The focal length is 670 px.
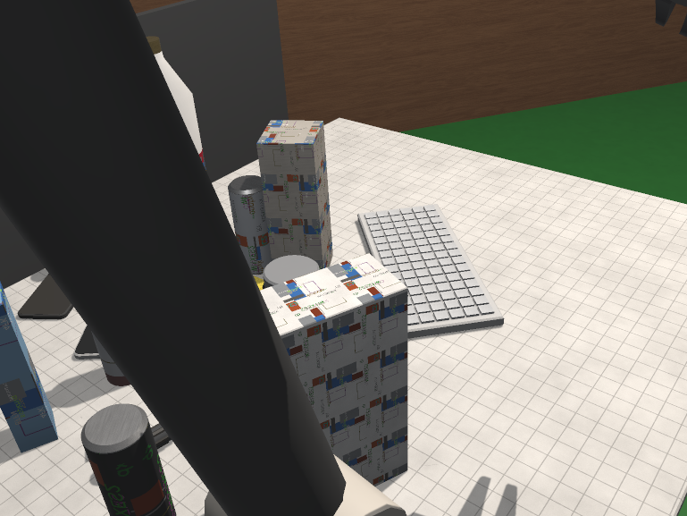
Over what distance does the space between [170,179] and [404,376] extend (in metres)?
0.397

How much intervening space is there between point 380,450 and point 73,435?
33.7 cm

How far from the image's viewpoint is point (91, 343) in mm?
834

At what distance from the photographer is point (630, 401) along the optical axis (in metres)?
0.719

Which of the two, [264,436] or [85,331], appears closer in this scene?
[264,436]

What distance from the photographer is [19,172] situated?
204 mm

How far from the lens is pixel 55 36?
0.184 m

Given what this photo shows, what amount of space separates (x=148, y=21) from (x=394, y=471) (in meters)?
0.920

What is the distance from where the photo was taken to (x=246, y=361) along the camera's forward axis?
285 mm

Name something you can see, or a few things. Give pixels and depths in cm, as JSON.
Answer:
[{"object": "can", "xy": [250, 221], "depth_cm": 90.5}, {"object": "box", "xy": [296, 190], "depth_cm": 85.4}]

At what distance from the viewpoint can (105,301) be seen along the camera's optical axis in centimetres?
24.3

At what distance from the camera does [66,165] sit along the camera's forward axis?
0.668 feet

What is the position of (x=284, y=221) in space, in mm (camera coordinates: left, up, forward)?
(77, 48, 882)

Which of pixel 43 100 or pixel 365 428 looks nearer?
pixel 43 100

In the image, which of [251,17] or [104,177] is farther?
[251,17]

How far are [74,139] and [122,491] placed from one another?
431 mm

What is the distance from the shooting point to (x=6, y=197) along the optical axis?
214mm

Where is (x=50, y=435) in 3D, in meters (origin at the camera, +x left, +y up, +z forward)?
(0.307, -0.186, 0.708)
